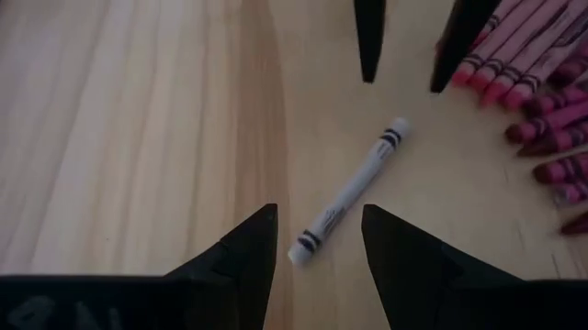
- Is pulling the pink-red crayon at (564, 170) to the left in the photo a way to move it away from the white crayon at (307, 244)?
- No.
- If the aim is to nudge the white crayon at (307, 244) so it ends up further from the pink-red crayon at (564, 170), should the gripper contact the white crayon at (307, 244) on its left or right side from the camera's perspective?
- Right.
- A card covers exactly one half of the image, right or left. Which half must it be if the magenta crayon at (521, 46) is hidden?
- Right.
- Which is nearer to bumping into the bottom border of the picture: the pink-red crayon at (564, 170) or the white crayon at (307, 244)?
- The white crayon.
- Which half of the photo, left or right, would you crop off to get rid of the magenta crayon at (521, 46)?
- Right.
